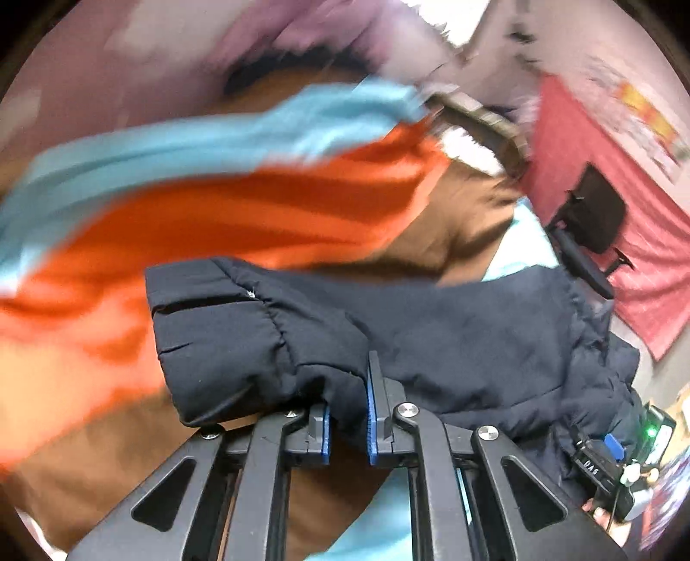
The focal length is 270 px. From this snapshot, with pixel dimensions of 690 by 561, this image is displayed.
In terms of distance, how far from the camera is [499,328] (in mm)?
233

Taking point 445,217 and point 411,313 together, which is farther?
point 445,217

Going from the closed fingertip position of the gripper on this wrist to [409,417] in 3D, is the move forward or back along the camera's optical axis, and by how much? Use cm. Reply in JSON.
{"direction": "back", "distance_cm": 5.7}

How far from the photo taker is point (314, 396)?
0.085m

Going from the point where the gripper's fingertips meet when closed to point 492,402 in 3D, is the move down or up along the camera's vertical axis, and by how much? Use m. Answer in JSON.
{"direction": "down", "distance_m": 0.057}

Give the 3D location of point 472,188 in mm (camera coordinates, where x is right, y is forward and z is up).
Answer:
(247, 448, 199)

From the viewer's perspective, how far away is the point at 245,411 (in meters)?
0.073

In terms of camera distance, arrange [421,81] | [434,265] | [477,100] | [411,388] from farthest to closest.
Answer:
1. [477,100]
2. [421,81]
3. [434,265]
4. [411,388]

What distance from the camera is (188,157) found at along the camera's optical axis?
0.159m

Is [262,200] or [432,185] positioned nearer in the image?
[262,200]

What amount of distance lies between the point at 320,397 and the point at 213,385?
0.119 ft

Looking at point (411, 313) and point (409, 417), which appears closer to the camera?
point (409, 417)

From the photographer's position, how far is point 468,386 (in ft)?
0.589

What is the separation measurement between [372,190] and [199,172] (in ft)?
0.614

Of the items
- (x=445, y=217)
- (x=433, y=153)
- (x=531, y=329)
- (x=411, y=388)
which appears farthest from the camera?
(x=433, y=153)

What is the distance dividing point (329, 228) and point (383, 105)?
27.3 cm

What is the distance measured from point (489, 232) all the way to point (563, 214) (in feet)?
4.402

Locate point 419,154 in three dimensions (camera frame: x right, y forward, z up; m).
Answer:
(0.130, 0.411, 0.240)

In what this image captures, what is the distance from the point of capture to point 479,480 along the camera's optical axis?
5.2cm

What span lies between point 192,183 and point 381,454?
0.209 metres

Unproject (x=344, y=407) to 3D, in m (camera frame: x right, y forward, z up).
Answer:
(-0.001, 0.085, -0.040)

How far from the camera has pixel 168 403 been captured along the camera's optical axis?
0.405ft

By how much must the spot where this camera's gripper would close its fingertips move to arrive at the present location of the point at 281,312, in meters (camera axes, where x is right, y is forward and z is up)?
(-0.023, -0.039, 0.027)

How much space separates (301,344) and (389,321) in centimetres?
13.5

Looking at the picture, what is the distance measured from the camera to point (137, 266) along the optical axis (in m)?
0.151

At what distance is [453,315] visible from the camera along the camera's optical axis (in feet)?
0.767

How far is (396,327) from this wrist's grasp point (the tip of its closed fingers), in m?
0.089
